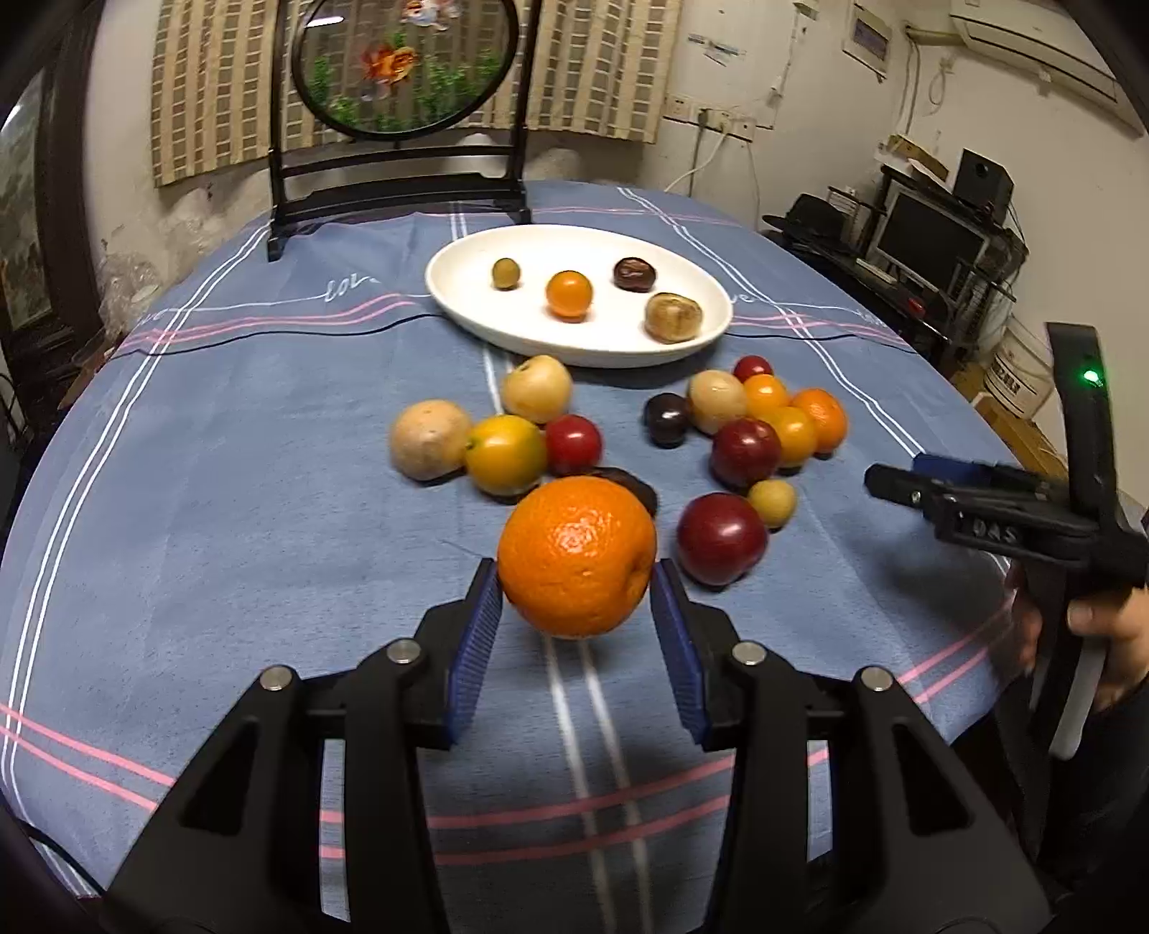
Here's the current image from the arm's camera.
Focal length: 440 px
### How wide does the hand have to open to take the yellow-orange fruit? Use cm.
3.9 centimetres

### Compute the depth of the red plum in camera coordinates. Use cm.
17.2 centimetres

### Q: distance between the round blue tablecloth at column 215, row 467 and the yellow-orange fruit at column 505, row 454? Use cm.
17.6 centimetres

